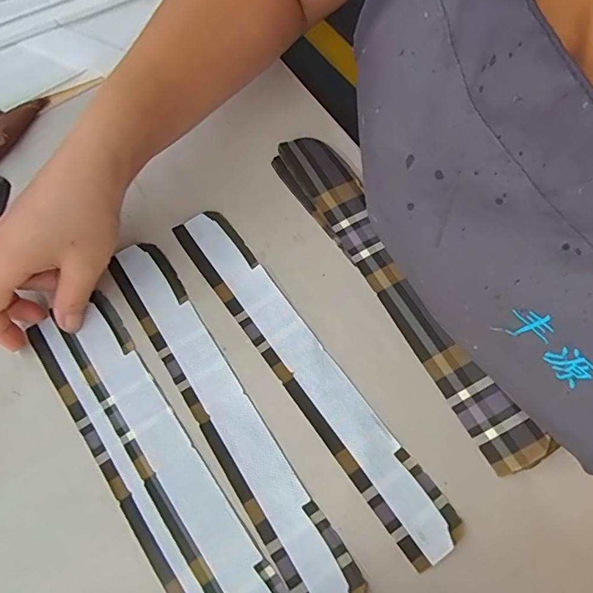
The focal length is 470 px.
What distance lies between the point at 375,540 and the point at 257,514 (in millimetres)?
69

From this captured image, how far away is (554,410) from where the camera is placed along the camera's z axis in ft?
0.66

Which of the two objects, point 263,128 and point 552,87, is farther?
point 263,128

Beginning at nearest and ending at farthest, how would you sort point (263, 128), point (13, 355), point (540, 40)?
point (540, 40), point (13, 355), point (263, 128)

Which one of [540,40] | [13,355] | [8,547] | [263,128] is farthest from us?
[263,128]

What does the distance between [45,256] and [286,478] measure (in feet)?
0.62

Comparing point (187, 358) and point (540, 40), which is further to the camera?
point (187, 358)

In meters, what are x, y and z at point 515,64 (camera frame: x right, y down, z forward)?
(0.071, -0.075, 0.150)

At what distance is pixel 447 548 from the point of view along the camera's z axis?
0.829 feet

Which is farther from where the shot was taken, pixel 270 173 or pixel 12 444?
pixel 270 173

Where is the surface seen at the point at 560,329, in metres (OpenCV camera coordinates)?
(0.105, 0.013, 0.181)

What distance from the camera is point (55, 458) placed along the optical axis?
0.29 metres

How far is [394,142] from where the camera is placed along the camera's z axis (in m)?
0.21

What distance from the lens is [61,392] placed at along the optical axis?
0.30 m

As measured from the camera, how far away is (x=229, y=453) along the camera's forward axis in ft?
0.93

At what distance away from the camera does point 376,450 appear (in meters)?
0.28

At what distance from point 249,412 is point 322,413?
0.150ft

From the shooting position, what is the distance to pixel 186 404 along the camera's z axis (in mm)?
295

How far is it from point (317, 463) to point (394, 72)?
0.21 metres

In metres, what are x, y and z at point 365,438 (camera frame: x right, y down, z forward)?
(0.041, 0.085, 0.277)

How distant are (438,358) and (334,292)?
0.261ft

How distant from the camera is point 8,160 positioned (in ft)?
1.20

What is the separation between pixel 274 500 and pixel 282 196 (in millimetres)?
203
